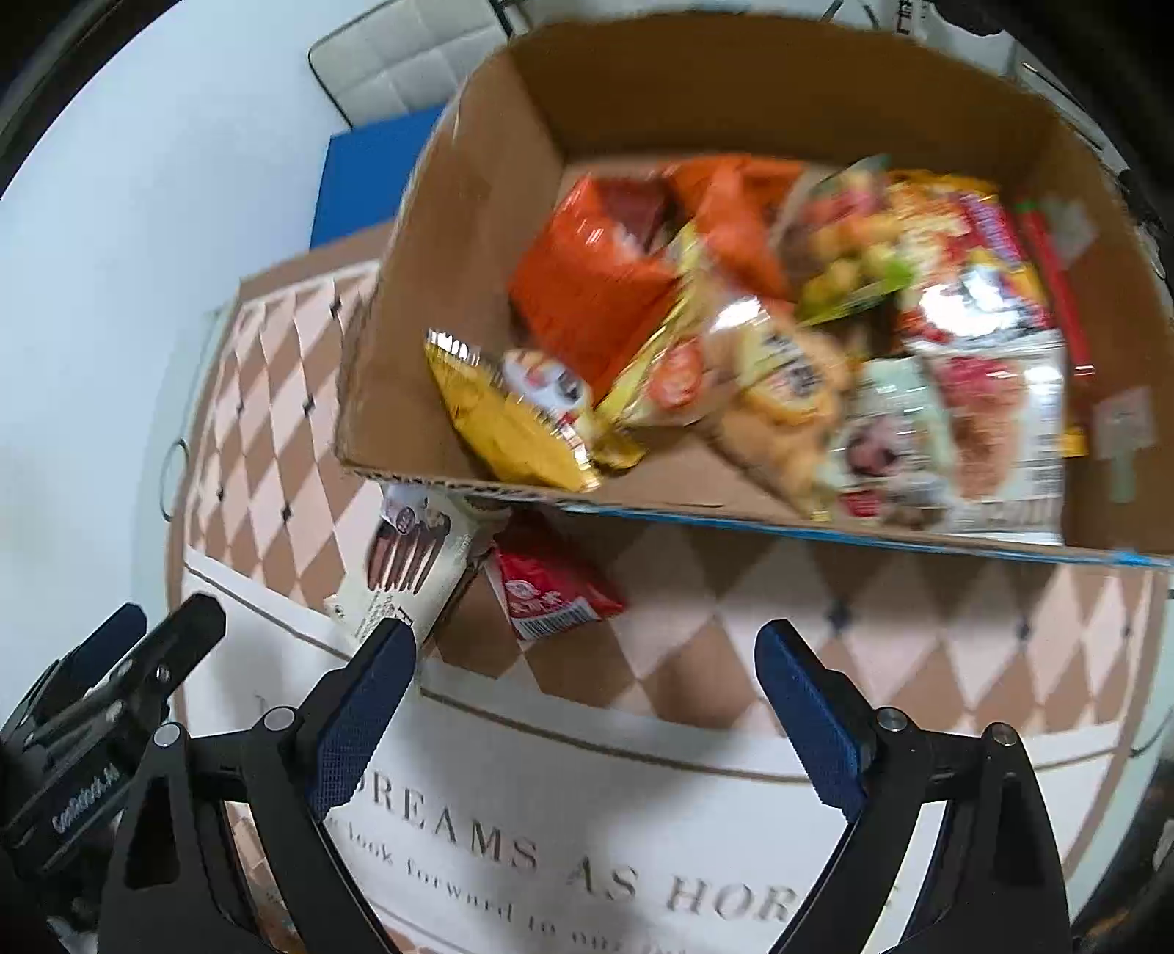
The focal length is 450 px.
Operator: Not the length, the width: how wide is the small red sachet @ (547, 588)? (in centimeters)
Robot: It's about 4.4 centimeters across.
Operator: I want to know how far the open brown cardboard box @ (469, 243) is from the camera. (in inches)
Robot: Around 7.0 inches.
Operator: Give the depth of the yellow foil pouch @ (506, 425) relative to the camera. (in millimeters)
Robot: Roughly 164 millimeters.
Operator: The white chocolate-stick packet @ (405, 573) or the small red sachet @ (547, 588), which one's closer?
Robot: Looks like the small red sachet.
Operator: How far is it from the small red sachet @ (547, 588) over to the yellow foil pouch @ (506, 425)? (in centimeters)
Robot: Somewhere around 7.2 centimeters.
